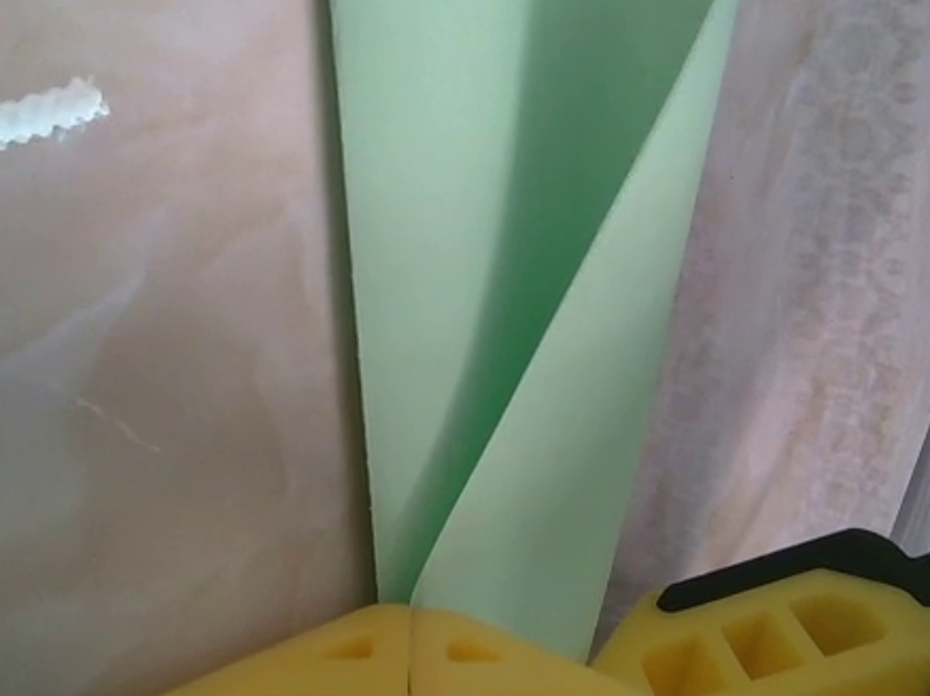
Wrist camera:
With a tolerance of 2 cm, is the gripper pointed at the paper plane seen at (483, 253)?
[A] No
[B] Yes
A
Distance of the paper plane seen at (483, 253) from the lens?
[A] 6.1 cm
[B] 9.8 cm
B
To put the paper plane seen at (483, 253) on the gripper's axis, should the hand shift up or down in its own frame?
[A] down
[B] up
B
